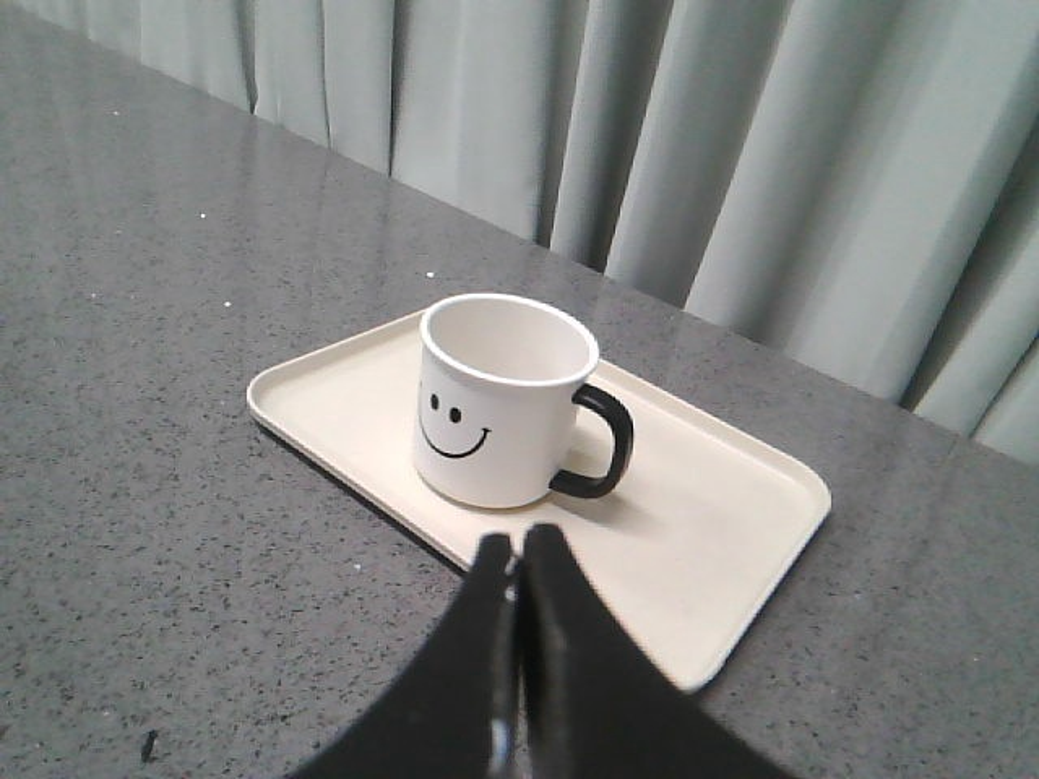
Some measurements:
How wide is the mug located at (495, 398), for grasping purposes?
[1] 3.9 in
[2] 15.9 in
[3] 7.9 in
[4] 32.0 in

[1]

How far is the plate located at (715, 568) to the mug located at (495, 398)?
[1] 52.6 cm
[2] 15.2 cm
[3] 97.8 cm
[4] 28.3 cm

[2]

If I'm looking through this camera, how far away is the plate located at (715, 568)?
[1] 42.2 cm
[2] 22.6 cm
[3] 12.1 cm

[1]

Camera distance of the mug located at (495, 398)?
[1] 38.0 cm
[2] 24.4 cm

[1]

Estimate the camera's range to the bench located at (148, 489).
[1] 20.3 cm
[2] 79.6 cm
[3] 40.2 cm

[3]

